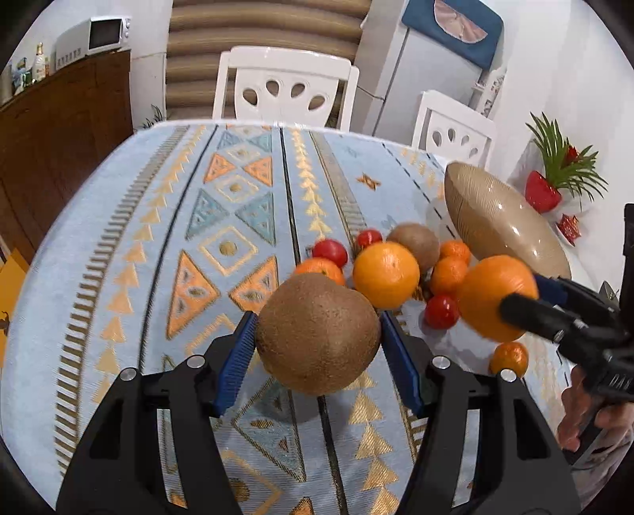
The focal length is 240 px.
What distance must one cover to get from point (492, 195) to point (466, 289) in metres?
0.373

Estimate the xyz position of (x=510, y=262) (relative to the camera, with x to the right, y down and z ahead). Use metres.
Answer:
(0.115, 0.005, 0.112)

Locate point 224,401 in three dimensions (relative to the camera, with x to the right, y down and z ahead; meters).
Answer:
(-0.029, 0.047, 0.063)

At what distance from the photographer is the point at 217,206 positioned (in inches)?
10.01

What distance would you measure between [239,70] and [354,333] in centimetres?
66.2

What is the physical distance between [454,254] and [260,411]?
23.7 centimetres

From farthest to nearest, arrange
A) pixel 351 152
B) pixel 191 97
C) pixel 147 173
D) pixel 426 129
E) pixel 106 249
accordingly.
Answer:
pixel 191 97 → pixel 426 129 → pixel 351 152 → pixel 147 173 → pixel 106 249

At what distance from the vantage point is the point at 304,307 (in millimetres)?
97

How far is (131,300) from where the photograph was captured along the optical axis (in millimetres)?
159

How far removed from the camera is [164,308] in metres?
0.165

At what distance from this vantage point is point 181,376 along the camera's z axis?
2.46 inches

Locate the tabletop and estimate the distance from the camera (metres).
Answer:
[118,277], 0.168 metres

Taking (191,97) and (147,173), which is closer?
(147,173)

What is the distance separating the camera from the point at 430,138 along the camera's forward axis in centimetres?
62.9

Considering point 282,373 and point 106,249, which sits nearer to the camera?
point 282,373

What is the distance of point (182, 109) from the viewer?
133.6 centimetres

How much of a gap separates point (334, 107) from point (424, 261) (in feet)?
5.484

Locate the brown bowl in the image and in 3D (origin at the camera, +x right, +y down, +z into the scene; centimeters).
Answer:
(515,237), at (37.4, -3.2, 34.9)

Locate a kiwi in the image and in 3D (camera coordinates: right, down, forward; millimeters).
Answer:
[317,332], at (0, 30, 92)

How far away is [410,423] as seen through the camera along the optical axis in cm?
14.3
